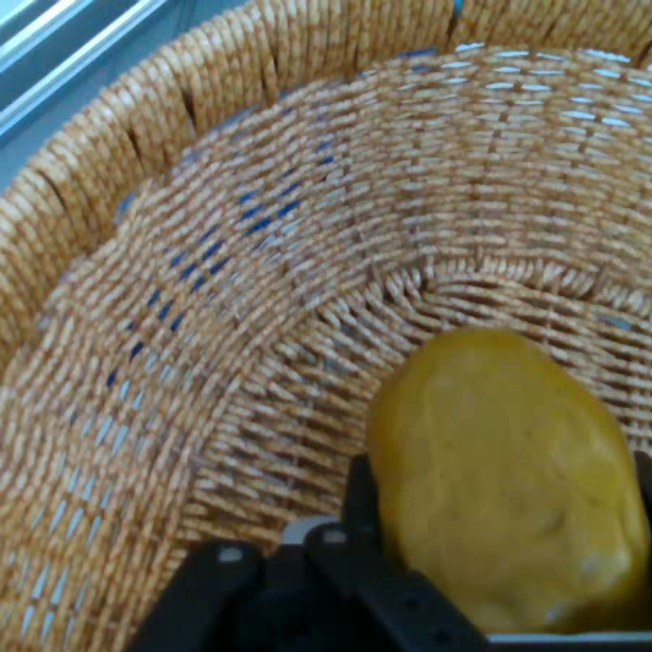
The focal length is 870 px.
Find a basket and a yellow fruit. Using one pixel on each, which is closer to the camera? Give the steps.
Basket: pixel (324, 184), depth ≈ 22.9 cm
Yellow fruit: pixel (503, 466), depth ≈ 14.8 cm
Compare the depths: 14.8 < 22.9
Closer to the camera: yellow fruit
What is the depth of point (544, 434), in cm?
15.1
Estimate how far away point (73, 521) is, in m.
0.200
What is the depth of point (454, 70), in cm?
21.7
